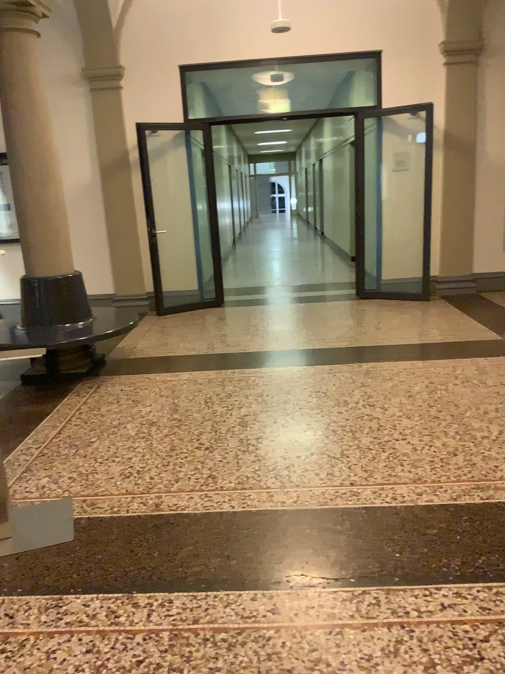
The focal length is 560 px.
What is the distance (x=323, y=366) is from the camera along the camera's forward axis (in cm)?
463

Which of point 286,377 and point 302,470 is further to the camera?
point 286,377

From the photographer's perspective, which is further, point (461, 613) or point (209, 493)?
point (209, 493)

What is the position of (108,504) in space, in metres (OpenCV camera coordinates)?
(-0.71, 0.83, 2.78)

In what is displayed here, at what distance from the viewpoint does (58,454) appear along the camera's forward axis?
337 cm

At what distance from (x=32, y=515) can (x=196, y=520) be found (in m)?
0.80

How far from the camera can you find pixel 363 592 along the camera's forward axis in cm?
208

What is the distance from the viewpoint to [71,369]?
4.80m

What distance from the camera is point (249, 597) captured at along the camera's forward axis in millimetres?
2088

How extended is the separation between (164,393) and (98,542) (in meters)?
1.85

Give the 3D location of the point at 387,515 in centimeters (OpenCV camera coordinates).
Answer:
(61, 80, 255)

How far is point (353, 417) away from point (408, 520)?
118 centimetres

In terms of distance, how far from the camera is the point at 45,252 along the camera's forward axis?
15.5 ft

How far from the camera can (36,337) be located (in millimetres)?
4672

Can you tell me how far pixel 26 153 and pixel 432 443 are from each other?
3.75 metres

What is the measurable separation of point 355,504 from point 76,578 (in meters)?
1.26

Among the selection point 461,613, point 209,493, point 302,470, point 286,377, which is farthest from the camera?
point 286,377

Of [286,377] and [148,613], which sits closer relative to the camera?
[148,613]

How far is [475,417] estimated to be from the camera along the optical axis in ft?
11.5

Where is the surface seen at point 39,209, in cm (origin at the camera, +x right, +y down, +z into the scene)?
(-176, -105, 463)

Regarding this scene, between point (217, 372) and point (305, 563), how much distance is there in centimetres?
255

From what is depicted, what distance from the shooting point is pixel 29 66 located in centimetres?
441

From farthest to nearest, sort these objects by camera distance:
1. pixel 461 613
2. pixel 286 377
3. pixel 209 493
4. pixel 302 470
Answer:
pixel 286 377
pixel 302 470
pixel 209 493
pixel 461 613
